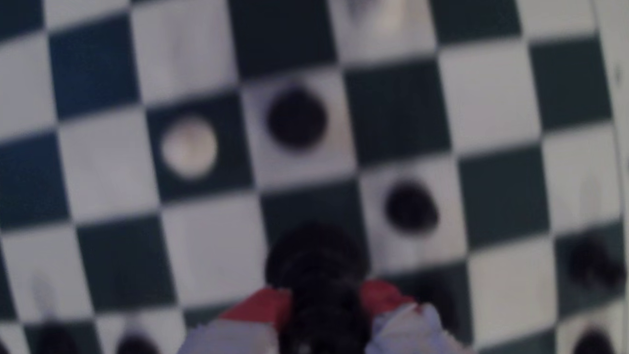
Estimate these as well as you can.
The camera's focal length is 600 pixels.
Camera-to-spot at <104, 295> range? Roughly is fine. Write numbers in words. Twenty-one centimetres
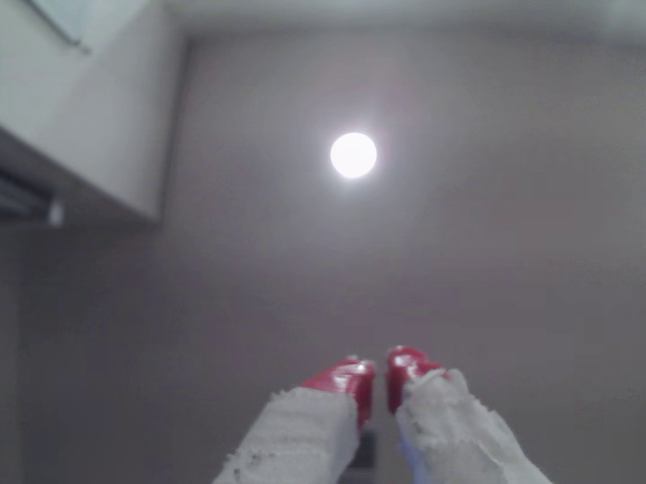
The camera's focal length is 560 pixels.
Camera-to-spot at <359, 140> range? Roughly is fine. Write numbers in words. Ninety-two centimetres
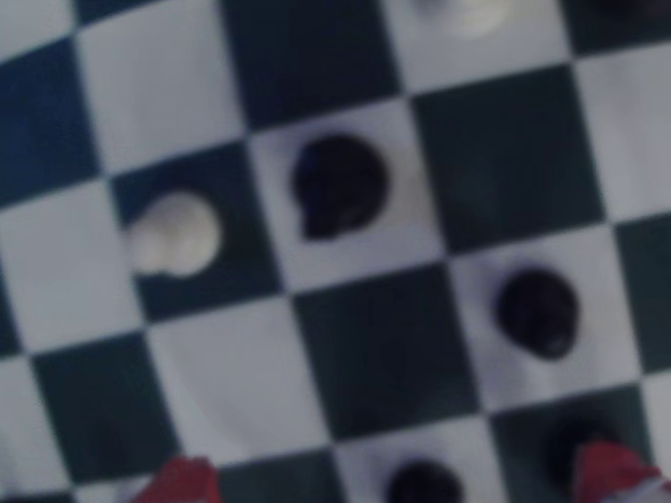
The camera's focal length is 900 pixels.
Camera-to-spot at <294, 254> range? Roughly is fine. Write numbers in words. Twenty centimetres
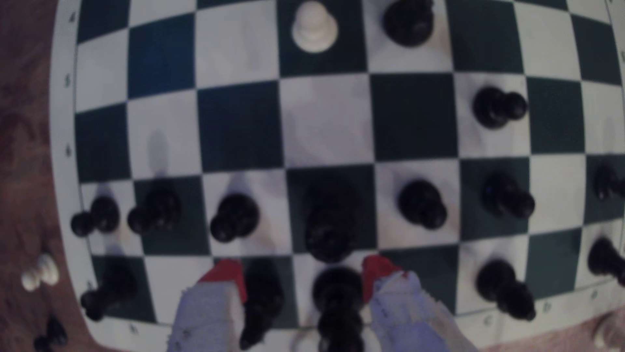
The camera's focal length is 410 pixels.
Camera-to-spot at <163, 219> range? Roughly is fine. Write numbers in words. Sixteen centimetres
